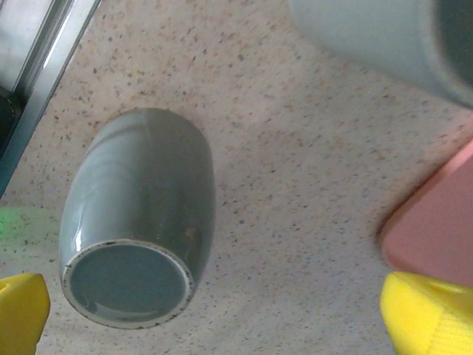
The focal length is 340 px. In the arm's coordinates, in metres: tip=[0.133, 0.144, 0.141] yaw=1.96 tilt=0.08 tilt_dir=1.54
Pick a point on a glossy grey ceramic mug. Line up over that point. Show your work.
Glossy grey ceramic mug: pixel (137, 227)
Spot straight below the gripper: (197, 129)
Gap right in the image ~ -0.025 m
Gap up in the image ~ -0.004 m
Image right, in the arm's axes = (cos(yaw), sin(yaw)) = (cos(1.96), sin(1.96)) = (-0.379, 0.925)
Image up, in the arm's axes = (-sin(yaw), cos(yaw)) = (-0.925, -0.379)
Move = gap right * image right + gap up * image up = -0.025 * (-0.379, 0.925) + (-0.004) * (-0.925, -0.379) = (0.013, -0.022) m
New position = tip + move = (0.133, 0.144) + (0.013, -0.022) = (0.146, 0.122) m
Length of the move = sqrt(0.013**2 + (-0.022)**2) = 0.026 m
Already lined up (within 0.02 m)? 0.026 >= 0.02, so no
